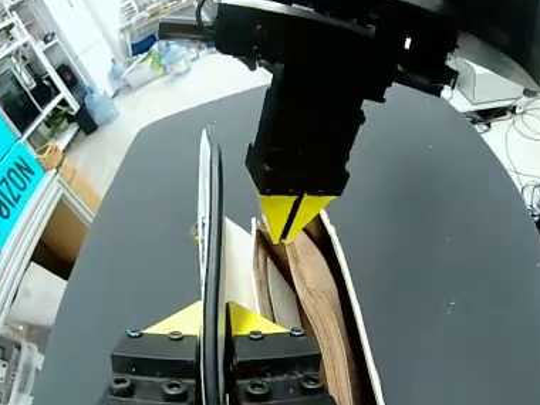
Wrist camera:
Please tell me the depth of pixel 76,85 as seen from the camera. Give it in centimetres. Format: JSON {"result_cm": 300.1}
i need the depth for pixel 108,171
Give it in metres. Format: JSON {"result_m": 2.345}
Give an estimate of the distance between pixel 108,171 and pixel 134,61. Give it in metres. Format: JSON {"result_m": 2.141}
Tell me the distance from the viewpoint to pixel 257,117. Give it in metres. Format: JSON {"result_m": 0.596}
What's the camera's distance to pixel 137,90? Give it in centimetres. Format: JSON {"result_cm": 365.6}
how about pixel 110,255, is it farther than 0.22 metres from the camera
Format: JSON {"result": true}
